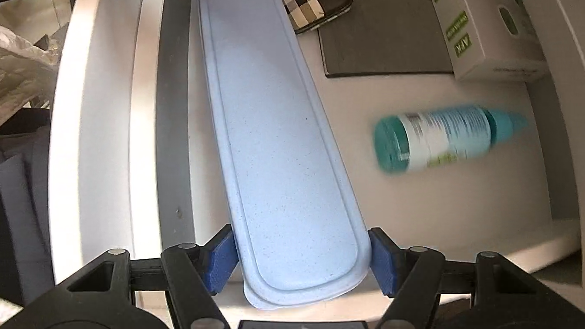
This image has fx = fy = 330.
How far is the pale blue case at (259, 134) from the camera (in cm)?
14.6
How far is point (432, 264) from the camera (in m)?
0.083
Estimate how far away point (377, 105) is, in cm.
24.2
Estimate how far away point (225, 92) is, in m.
0.150
